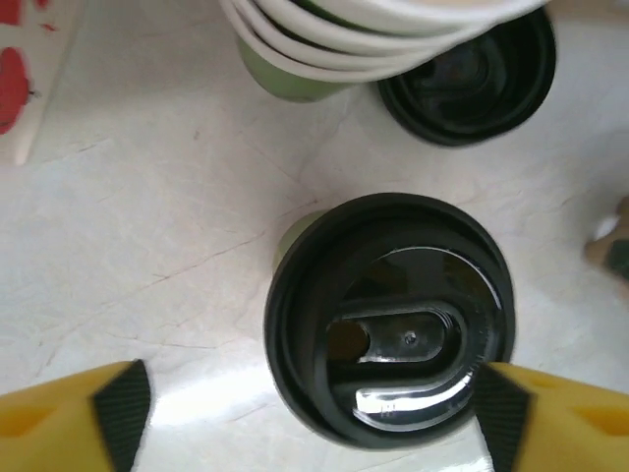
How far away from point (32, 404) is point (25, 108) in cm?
16.6

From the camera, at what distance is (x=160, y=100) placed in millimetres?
205

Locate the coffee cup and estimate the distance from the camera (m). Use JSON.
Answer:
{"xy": [388, 320], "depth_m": 0.119}

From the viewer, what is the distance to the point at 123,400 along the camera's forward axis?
8.1 cm

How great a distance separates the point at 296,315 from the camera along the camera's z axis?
120 millimetres

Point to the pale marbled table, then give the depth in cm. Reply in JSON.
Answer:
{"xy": [147, 197], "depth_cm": 21.1}

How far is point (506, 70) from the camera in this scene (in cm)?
20.6

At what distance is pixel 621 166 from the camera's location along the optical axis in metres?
0.27

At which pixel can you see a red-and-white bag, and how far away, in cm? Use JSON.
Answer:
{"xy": [15, 88], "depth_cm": 17.0}

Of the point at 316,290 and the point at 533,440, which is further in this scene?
the point at 316,290

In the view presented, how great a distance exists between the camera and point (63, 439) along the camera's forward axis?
0.06 m

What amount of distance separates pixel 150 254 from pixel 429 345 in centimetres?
15.9

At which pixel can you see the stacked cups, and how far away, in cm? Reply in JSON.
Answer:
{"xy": [383, 20], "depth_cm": 7.4}

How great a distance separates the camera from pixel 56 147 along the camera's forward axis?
199 millimetres

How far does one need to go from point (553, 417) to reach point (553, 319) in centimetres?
24.9

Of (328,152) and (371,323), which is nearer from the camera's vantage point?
(371,323)

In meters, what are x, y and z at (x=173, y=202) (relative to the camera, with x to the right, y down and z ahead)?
(-0.075, -0.020, 0.214)

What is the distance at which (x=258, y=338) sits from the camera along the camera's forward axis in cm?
23.5

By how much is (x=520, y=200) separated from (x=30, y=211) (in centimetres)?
29.2

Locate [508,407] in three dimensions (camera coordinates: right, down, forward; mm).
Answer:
(41, 35, 79)

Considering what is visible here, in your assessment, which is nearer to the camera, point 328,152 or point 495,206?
point 328,152
